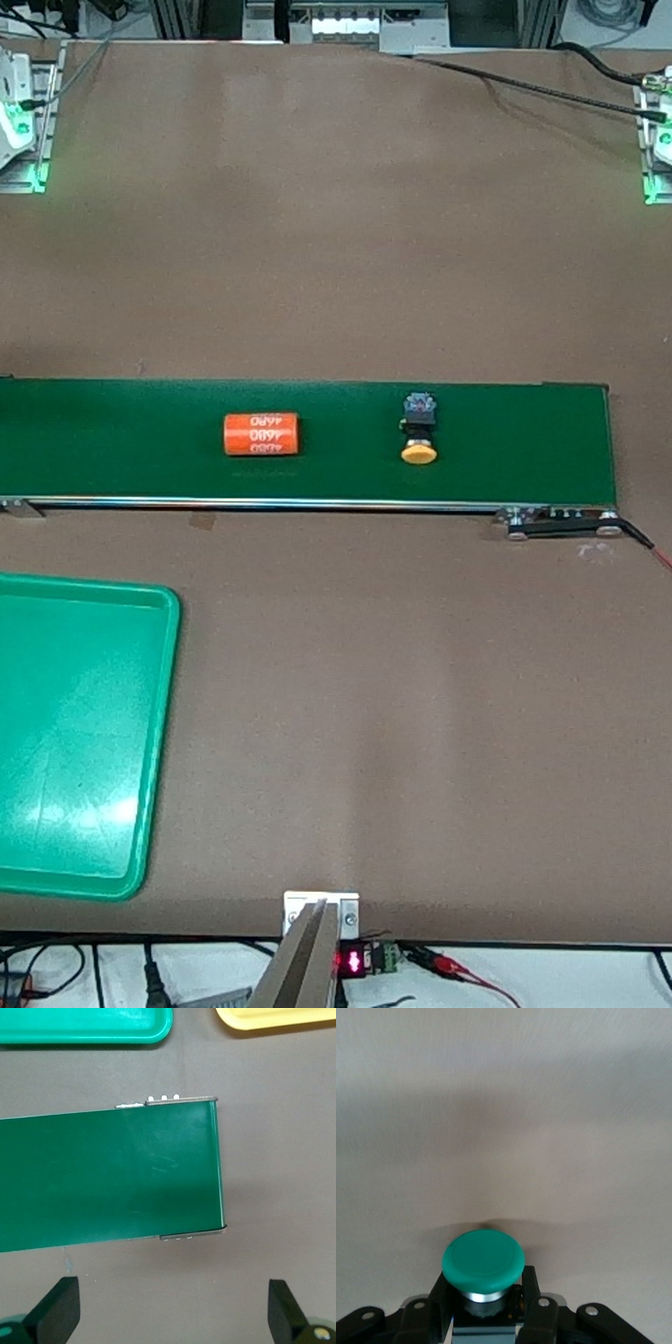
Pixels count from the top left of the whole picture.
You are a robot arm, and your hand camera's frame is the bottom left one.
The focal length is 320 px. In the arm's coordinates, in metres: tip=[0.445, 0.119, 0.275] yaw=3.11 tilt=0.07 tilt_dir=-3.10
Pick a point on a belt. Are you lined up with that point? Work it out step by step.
Belt: pixel (71, 1181)
Spot straight below the gripper: (173, 1202)
Gap right in the image ≈ -0.113 m
Gap up in the image ≈ 0.027 m
Image right, in the arm's axes = (cos(yaw), sin(yaw)) = (cos(3.11), sin(3.11)) = (-1.000, 0.032)
Image up, in the arm's axes = (-sin(yaw), cos(yaw)) = (-0.032, -1.000)
Move = gap right * image right + gap up * image up = -0.113 * (-1.000, 0.032) + 0.027 * (-0.032, -1.000) = (0.112, -0.031) m
Target = tip + move = (0.445, 0.119) + (0.112, -0.031) = (0.557, 0.088) m
Length of the move = sqrt(0.112^2 + (-0.031)^2) = 0.116 m
Lined up (within 0.02 m)? 0.116 >= 0.02, so no
